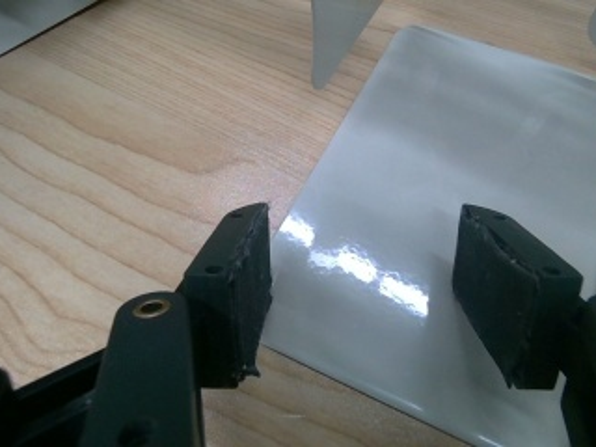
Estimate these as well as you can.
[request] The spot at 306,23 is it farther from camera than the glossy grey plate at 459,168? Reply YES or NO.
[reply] YES
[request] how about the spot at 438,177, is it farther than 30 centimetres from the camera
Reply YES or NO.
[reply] NO
